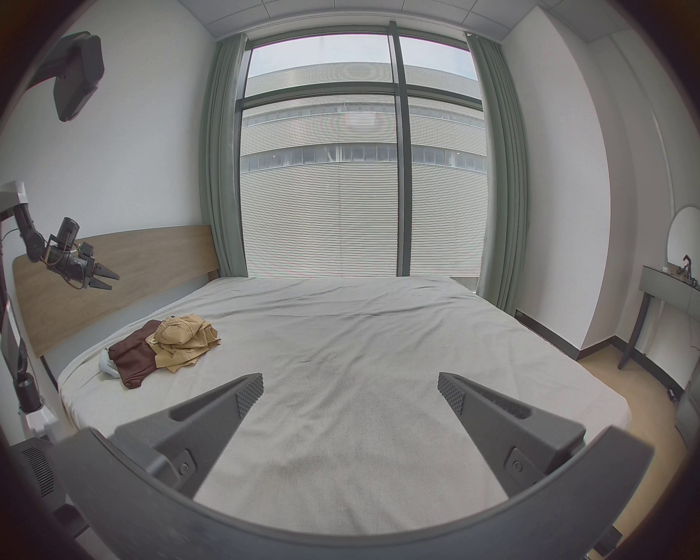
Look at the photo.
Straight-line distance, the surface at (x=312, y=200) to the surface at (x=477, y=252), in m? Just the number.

1.49

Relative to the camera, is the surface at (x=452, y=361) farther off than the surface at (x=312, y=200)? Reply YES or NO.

NO.

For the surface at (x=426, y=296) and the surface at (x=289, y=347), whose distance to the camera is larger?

surface at (x=426, y=296)

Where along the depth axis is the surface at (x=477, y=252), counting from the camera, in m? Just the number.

1.45

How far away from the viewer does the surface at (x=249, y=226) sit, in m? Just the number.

1.53

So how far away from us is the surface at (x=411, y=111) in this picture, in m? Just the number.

1.20

